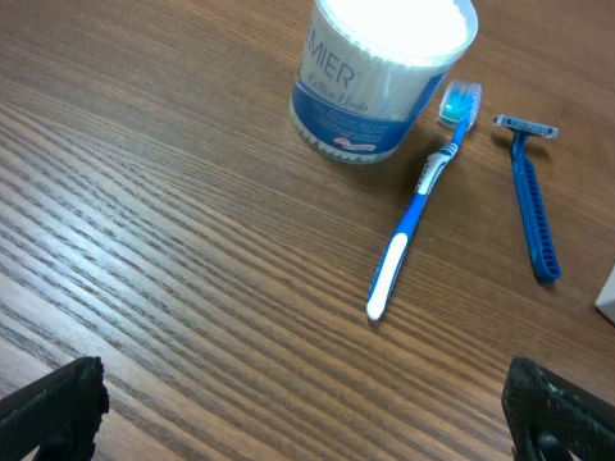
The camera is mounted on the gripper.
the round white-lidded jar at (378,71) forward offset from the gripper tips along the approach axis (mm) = 132
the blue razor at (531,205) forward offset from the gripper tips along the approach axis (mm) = 163
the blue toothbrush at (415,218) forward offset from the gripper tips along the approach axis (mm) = 137
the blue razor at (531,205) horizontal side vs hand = right
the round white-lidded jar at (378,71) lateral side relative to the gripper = right
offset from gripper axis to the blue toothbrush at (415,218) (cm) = right: 6.0, down: 2.1
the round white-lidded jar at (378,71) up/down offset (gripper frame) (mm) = up: 55
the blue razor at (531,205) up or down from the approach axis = down
